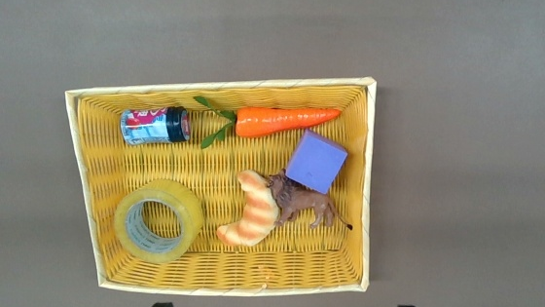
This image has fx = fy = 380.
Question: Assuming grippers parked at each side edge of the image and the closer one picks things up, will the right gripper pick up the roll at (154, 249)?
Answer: No

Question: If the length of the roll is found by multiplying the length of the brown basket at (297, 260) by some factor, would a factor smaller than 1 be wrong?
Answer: No

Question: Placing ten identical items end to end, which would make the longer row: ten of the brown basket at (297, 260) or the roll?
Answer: The brown basket

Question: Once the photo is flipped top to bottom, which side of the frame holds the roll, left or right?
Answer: Left

